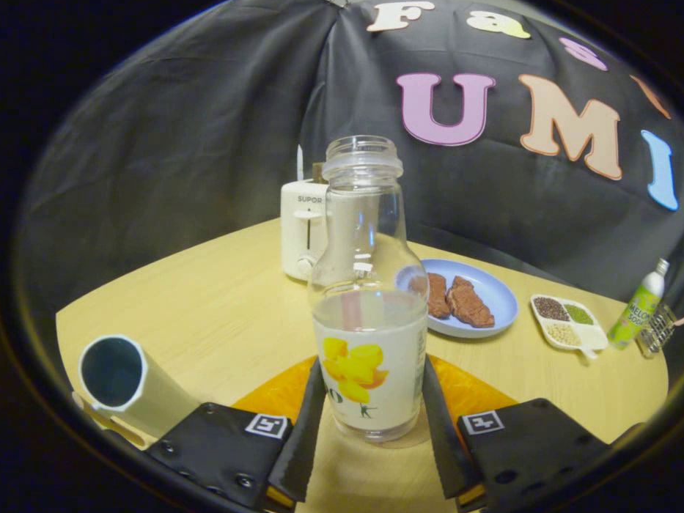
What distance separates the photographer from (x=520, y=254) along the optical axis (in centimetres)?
55.3

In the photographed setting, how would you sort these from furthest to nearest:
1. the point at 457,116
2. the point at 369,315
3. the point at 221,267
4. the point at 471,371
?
1. the point at 457,116
2. the point at 221,267
3. the point at 471,371
4. the point at 369,315

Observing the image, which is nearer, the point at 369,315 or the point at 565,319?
the point at 369,315

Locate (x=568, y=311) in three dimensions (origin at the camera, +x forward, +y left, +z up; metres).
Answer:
(0.257, -0.376, -0.104)

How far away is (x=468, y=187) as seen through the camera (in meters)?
0.591

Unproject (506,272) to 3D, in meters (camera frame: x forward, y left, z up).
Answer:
(0.426, -0.351, -0.038)

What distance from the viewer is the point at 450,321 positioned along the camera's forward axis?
275 millimetres

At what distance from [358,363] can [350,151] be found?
0.112 meters

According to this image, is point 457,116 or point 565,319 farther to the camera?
point 457,116

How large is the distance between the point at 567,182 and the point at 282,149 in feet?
2.995

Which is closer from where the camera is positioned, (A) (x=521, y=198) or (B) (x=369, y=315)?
(B) (x=369, y=315)

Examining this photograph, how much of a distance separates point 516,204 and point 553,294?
12.52 inches

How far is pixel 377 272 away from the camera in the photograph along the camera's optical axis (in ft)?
0.330

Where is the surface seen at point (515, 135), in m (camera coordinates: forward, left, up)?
(0.427, -0.436, 0.377)

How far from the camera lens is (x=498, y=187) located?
52.9 centimetres

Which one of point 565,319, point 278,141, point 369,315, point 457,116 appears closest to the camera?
point 369,315

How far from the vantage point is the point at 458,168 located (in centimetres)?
58.4

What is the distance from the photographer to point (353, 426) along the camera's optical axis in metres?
0.109

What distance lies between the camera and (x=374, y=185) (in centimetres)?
10.2

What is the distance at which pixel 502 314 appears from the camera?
0.272m

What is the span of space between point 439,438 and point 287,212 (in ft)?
1.157

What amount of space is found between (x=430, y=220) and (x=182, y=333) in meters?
0.725

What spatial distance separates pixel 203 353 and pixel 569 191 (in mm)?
828
